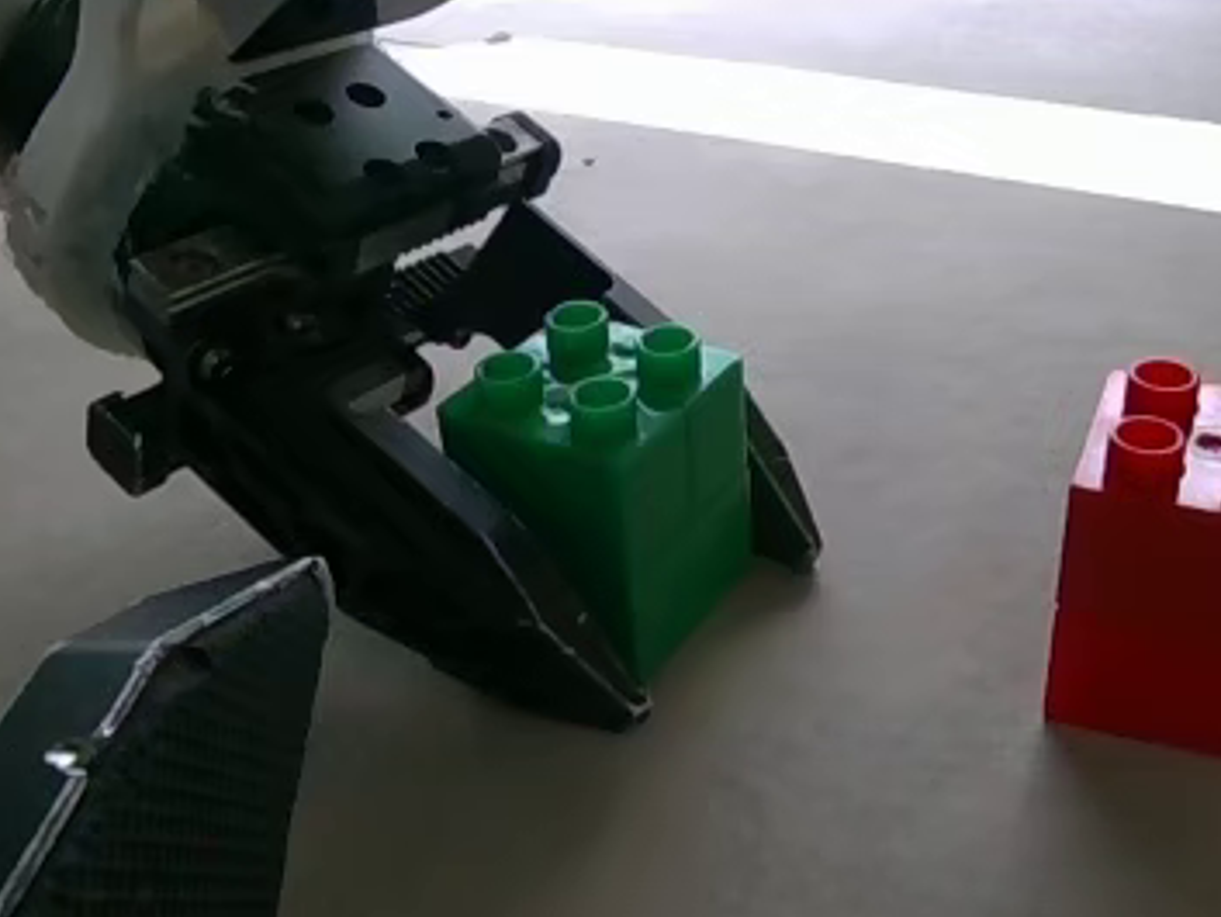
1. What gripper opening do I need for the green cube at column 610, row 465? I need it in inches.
1.5 in
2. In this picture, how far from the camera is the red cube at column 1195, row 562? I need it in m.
0.160 m
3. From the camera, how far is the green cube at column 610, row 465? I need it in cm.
18.1 cm
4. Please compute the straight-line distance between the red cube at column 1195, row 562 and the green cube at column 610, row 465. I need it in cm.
7.3 cm
